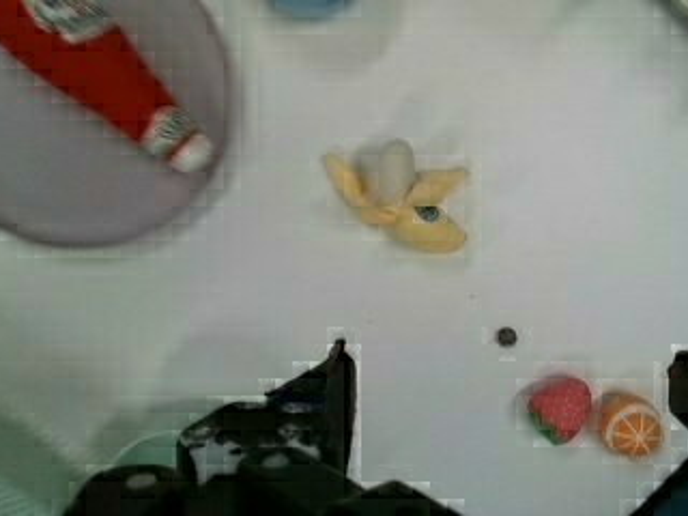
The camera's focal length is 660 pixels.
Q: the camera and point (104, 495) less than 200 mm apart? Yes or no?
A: Yes.
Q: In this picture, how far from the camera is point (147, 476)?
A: 97 mm.
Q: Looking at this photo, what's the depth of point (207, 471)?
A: 105 mm.
